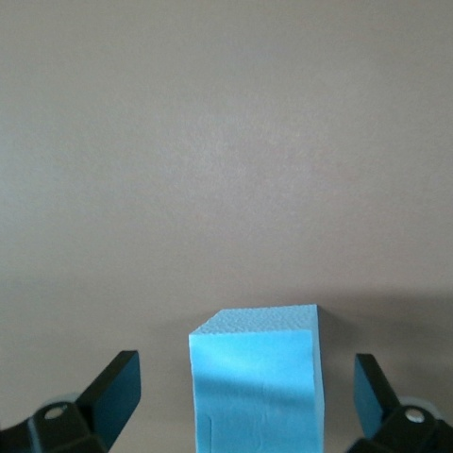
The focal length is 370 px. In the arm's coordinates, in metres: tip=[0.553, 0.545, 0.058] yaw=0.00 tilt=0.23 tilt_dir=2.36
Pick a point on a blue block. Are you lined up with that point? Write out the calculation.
Blue block: at (258, 378)
Where the gripper would land: (250, 360)
Gap right in the picture ≈ 0.006 m
Gap up in the picture ≈ -0.004 m
Picture right, in the arm's axes = (cos(yaw), sin(yaw)) = (cos(0.00), sin(0.00)) = (1.000, 0.000)
Picture up, in the arm's axes = (-sin(yaw), cos(yaw)) = (0.000, 1.000)
Move = gap right × picture right + gap up × picture up = 0.006 × (1.000, 0.000) + (-0.004) × (0.000, 1.000) = (0.006, -0.004) m
Goal = tip + move = (0.553, 0.545) + (0.006, -0.004) = (0.559, 0.541) m
Length of the move = √(0.006² + (-0.004)²) = 0.007 m
Lined up (within 0.02 m)? 0.007 < 0.02, so yes
